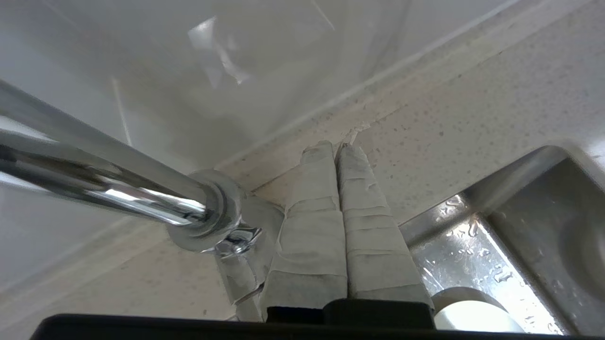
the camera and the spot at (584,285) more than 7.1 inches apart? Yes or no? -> Yes
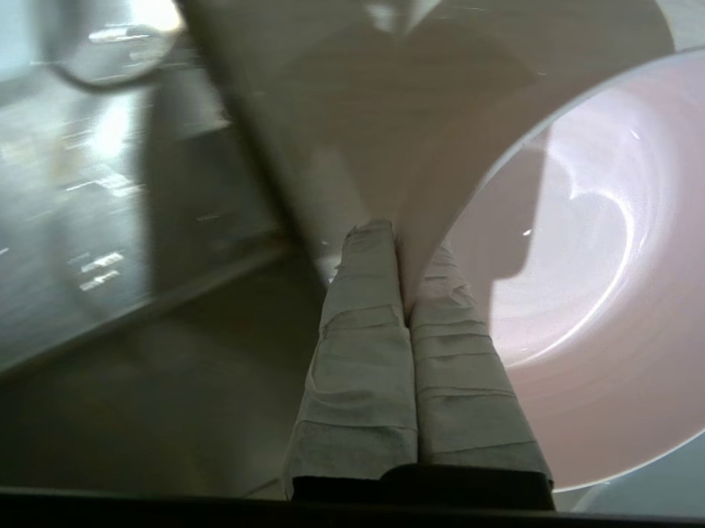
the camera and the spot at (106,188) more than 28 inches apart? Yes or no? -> No
